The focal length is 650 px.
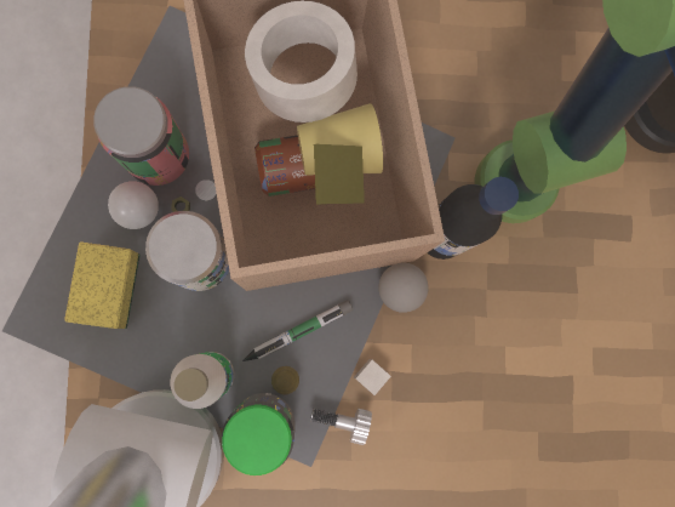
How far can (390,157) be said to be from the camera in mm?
757

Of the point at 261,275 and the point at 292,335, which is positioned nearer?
the point at 261,275

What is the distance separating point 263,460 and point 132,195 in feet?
1.029

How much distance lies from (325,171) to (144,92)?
0.196m

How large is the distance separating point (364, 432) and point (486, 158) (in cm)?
34.6

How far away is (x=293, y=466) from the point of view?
739mm

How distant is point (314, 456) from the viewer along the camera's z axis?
73.9cm

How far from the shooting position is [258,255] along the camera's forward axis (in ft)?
2.495

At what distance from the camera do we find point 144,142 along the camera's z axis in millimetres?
643

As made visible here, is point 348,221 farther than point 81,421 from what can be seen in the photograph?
Yes

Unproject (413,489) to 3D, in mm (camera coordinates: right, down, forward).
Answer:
(88, 273, 743)

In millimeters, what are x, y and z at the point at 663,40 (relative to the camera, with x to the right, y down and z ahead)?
(198, -129, 393)

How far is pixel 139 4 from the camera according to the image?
31.30 inches

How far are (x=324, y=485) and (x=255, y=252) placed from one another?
0.279 metres

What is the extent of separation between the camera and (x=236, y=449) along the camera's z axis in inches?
24.62

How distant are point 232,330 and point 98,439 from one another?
0.205 m

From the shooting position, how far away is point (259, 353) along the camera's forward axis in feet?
2.413

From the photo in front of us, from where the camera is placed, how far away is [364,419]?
714mm

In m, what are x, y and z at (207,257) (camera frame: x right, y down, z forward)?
(-0.129, 0.004, 0.650)

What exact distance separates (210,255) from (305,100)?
17.9cm
